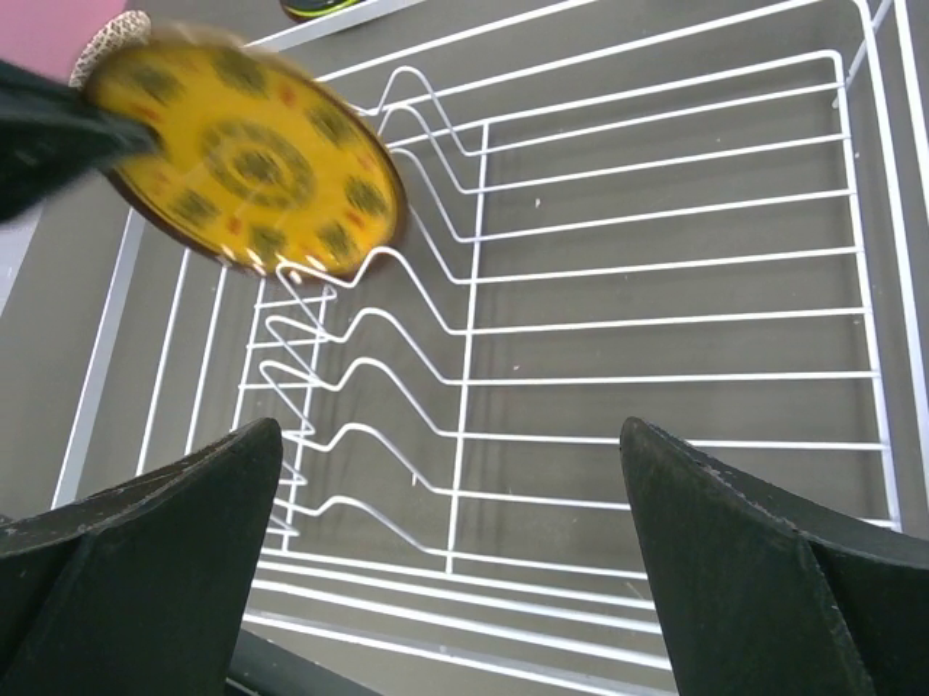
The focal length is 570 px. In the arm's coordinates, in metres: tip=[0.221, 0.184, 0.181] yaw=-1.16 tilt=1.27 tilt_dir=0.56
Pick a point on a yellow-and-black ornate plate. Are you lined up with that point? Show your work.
Yellow-and-black ornate plate: at (266, 174)
Going straight down, the gripper lands at: (595, 497)
Gap right in the picture ≈ -0.122 m
Gap up in the picture ≈ 0.149 m
Picture right, in the arm's axes = (cos(yaw), sin(yaw)) = (cos(-1.16), sin(-1.16)) = (0.399, -0.917)
Picture up, in the arm's axes = (-sin(yaw), cos(yaw)) = (0.917, 0.399)
Move = gap right × picture right + gap up × picture up = -0.122 × (0.399, -0.917) + 0.149 × (0.917, 0.399) = (0.088, 0.171) m
Target = tip + move = (0.221, 0.184) + (0.088, 0.171) = (0.309, 0.355) m
Distance to move = √(0.088² + 0.171²) = 0.192 m
Lined up (within 0.02 m)? 0.192 ≥ 0.02, so no
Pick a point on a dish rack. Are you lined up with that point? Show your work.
Dish rack: at (656, 231)
Going straight down, the gripper lands at: (595, 497)
Gap right in the picture ≈ 0.048 m
Gap up in the picture ≈ 0.140 m
Picture right, in the arm's axes = (cos(yaw), sin(yaw)) = (cos(-1.16), sin(-1.16)) = (0.399, -0.917)
Picture up, in the arm's axes = (-sin(yaw), cos(yaw)) = (0.917, 0.399)
Move = gap right × picture right + gap up × picture up = 0.048 × (0.399, -0.917) + 0.140 × (0.917, 0.399) = (0.148, 0.012) m
Target = tip + move = (0.221, 0.184) + (0.148, 0.012) = (0.369, 0.196) m
Distance to move = √(0.148² + 0.012²) = 0.148 m
Lined up (within 0.02 m)? 0.148 ≥ 0.02, so no
